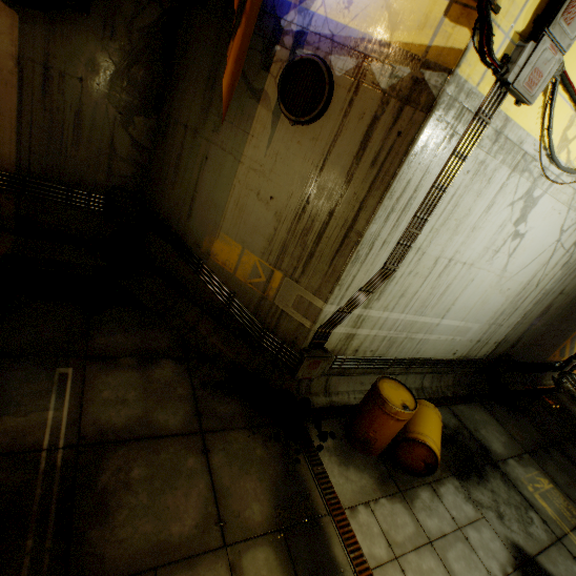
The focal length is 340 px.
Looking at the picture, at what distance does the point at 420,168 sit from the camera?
438 cm

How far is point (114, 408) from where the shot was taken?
4725mm

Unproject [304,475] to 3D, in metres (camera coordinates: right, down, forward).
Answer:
(0.26, 2.80, 4.91)

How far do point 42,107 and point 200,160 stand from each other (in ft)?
7.88

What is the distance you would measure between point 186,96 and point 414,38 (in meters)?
3.57

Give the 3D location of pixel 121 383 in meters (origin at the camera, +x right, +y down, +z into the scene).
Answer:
(-2.46, 1.42, 5.10)

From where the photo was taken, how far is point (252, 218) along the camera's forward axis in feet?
18.3

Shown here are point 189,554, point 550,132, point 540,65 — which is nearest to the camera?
point 189,554

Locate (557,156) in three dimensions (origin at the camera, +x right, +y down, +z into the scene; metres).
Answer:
(4.28, -2.09, 5.17)

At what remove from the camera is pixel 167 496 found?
4.02 m

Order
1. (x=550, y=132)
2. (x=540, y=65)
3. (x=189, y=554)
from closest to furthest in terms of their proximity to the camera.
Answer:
(x=189, y=554), (x=540, y=65), (x=550, y=132)

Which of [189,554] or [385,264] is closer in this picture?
[189,554]

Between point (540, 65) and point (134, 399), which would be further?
point (134, 399)

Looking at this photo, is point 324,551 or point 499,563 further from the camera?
point 499,563

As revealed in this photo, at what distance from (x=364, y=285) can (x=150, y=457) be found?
382 cm

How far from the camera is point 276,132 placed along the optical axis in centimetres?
502

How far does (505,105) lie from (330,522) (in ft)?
19.7

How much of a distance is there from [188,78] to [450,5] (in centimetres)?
385

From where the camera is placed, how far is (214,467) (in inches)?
178

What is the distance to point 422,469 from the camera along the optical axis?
5.51 metres

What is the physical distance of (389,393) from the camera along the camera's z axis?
542 cm

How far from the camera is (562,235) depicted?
6.59 metres

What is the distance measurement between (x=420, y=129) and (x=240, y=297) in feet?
12.5
